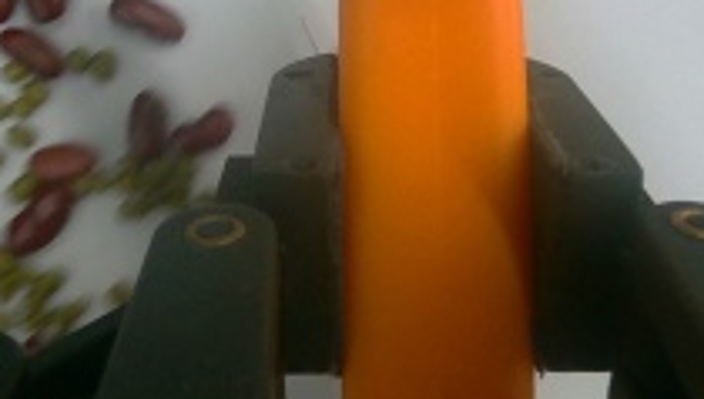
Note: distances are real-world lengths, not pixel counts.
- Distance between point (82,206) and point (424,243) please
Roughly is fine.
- 10 cm
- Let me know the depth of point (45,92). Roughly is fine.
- 15 cm
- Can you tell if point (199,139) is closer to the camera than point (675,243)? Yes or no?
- No
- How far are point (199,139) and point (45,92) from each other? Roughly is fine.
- 3 cm
